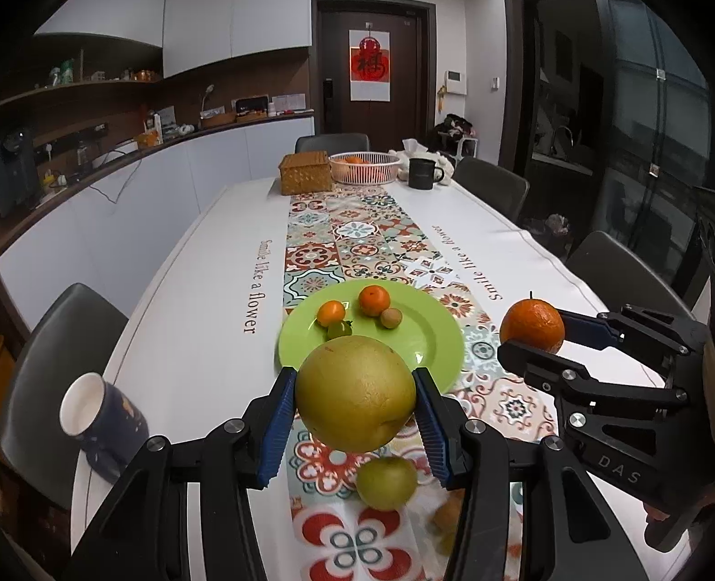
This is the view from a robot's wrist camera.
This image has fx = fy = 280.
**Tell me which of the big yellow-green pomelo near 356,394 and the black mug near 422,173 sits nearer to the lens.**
big yellow-green pomelo

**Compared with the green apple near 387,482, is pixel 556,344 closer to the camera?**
yes

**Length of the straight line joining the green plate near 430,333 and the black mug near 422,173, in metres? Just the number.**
0.651

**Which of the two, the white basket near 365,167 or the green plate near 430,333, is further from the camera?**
white basket

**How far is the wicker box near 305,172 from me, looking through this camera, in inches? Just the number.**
30.6

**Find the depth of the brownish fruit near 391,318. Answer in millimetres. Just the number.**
340

